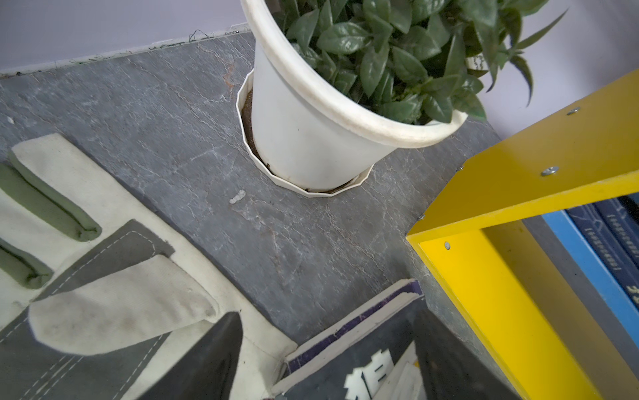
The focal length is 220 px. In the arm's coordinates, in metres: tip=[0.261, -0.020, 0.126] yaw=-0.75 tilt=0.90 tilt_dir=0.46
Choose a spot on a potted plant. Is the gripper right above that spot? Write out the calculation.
Potted plant: pixel (367, 71)
Going straight down, the gripper lands at: (264, 306)
Offset right in the image ≈ 0.015 m
Offset up in the image ≈ 0.114 m
Image right, in the arm's axes = (cos(yaw), sin(yaw)) = (cos(-0.75), sin(-0.75)) = (0.732, -0.682)
Image up, in the arm's axes = (-sin(yaw), cos(yaw)) = (0.682, 0.732)
Move = offset right × image right + offset up × image up = 0.015 × (0.732, -0.682) + 0.114 × (0.682, 0.732) = (0.089, 0.073) m
Target = tip + move = (0.261, -0.020) + (0.089, 0.073) = (0.350, 0.053) m
Length of the move = √(0.089² + 0.073²) = 0.115 m
Lined up (within 0.02 m)? 0.115 ≥ 0.02, so no
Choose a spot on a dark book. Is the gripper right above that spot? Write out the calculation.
Dark book: pixel (586, 218)
Going straight down, the gripper lands at: (264, 306)
Offset right in the image ≈ 0.172 m
Offset up in the image ≈ 0.052 m
Image right, in the arm's axes = (cos(yaw), sin(yaw)) = (cos(-0.75), sin(-0.75)) = (0.732, -0.682)
Image up, in the arm's axes = (-sin(yaw), cos(yaw)) = (0.682, 0.732)
Move = offset right × image right + offset up × image up = 0.172 × (0.732, -0.682) + 0.052 × (0.682, 0.732) = (0.161, -0.079) m
Target = tip + move = (0.261, -0.020) + (0.161, -0.079) = (0.422, -0.099) m
Length of the move = √(0.161² + (-0.079)²) = 0.179 m
Lined up (within 0.02 m)? 0.179 ≥ 0.02, so no
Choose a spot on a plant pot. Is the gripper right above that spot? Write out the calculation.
Plant pot: pixel (320, 139)
Going straight down, the gripper lands at: (264, 306)
Offset right in the image ≈ 0.009 m
Offset up in the image ≈ 0.100 m
Image right, in the arm's axes = (cos(yaw), sin(yaw)) = (cos(-0.75), sin(-0.75)) = (0.732, -0.682)
Image up, in the arm's axes = (-sin(yaw), cos(yaw)) = (0.682, 0.732)
Move = offset right × image right + offset up × image up = 0.009 × (0.732, -0.682) + 0.100 × (0.682, 0.732) = (0.075, 0.067) m
Target = tip + move = (0.261, -0.020) + (0.075, 0.067) = (0.336, 0.047) m
Length of the move = √(0.075² + 0.067²) = 0.101 m
Lined up (within 0.02 m)? 0.101 ≥ 0.02, so no
